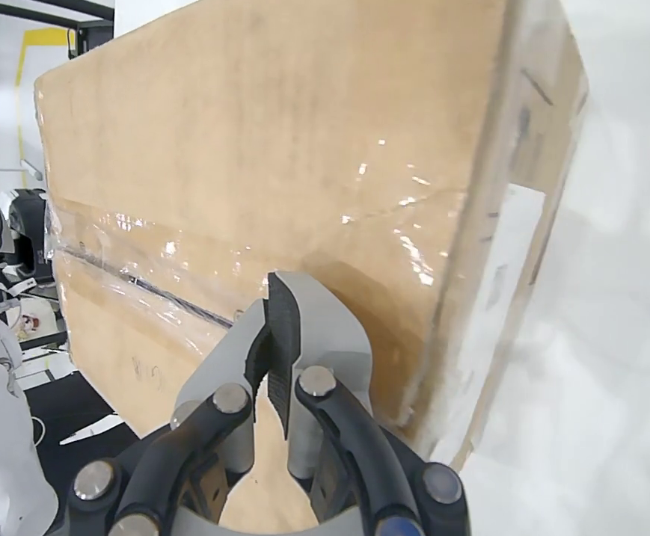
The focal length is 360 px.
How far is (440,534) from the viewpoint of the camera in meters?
0.062

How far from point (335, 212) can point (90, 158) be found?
0.187m

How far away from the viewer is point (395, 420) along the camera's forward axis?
108 mm

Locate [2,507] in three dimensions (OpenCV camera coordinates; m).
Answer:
(-0.426, 0.320, 0.410)

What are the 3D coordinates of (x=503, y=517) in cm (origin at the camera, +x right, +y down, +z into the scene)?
(12.7, 17.9, 26.2)

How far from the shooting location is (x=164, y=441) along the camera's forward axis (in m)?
0.067

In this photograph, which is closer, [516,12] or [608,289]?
[516,12]

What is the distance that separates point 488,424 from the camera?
25.8 cm

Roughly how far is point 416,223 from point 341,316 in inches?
1.15

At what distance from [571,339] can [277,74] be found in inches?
8.56

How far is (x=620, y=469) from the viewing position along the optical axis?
8.44 inches

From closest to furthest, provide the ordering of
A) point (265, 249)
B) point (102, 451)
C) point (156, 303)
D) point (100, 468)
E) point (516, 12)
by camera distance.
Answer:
point (100, 468)
point (516, 12)
point (265, 249)
point (156, 303)
point (102, 451)

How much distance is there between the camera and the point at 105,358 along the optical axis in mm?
253

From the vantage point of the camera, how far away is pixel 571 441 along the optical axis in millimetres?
228

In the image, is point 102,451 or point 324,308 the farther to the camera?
point 102,451

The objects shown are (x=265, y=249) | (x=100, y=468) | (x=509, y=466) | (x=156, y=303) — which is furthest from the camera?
(x=509, y=466)

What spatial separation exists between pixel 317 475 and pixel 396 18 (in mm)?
105

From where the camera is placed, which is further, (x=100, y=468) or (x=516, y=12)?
(x=516, y=12)

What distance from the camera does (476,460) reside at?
0.875ft

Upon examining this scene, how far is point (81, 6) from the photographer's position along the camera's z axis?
25.43 inches

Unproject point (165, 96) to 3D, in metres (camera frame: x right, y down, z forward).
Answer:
(-0.065, -0.068, 0.141)

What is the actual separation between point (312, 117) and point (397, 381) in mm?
77
